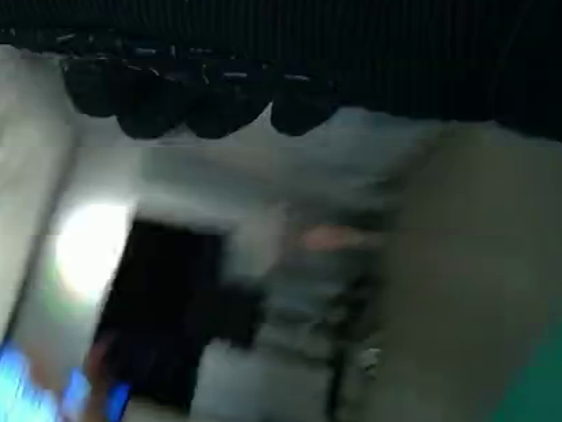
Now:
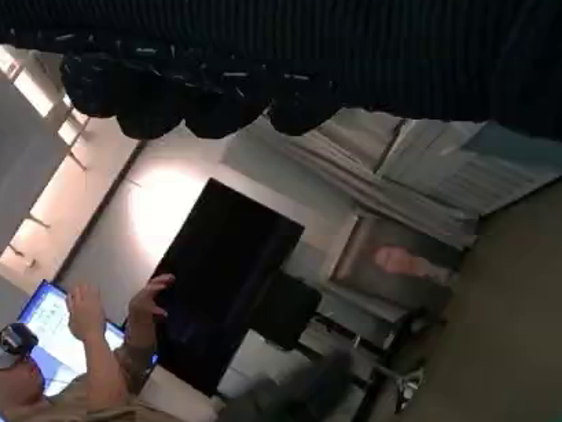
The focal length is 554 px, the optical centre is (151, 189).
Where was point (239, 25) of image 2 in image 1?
on the gripper
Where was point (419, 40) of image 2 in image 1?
on the gripper
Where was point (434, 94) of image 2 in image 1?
on the gripper
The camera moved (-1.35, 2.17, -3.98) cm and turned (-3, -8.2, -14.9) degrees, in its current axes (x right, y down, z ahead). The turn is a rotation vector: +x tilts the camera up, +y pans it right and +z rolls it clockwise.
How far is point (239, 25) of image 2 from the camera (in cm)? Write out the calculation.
Match in image 1: it moves with the camera, so can't triangulate
Estimated depth ≈ 7.2 cm
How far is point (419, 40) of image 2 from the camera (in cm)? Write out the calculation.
Match in image 1: it moves with the camera, so can't triangulate
Estimated depth ≈ 6.3 cm
